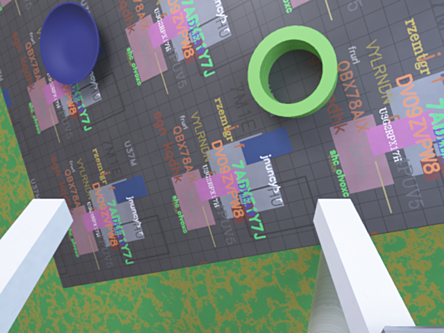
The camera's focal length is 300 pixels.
How far must I translate sideways so my jaws align with the roll of tape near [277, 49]? Measure in cm.
Close to 7.7cm right.

What is the depth value of the roll of tape? Measure in cm.
38.2cm, roughly.

